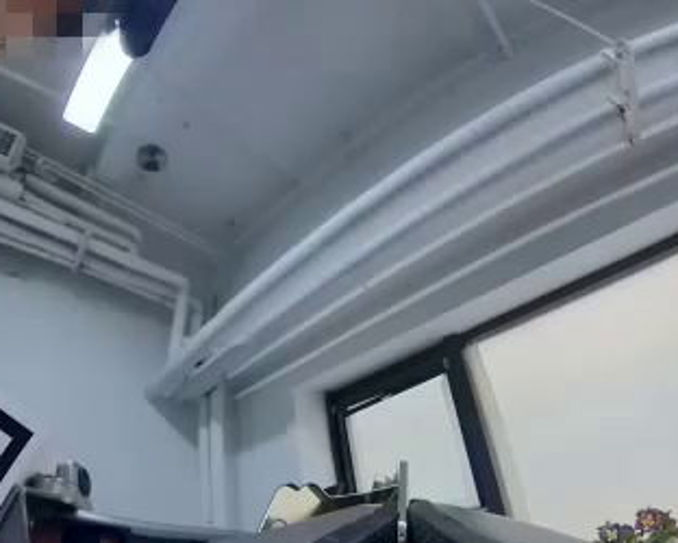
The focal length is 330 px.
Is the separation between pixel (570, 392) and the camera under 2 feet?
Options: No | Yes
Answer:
No
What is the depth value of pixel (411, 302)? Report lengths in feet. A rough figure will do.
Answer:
5 feet
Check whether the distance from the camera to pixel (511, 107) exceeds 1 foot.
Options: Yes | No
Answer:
Yes
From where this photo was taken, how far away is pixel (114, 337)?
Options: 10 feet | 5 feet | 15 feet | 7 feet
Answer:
7 feet
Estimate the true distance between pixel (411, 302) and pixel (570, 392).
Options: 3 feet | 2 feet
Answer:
3 feet
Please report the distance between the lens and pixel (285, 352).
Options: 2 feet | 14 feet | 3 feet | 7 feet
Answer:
7 feet
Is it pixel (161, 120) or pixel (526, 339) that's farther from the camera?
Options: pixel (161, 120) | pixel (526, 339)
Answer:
pixel (161, 120)
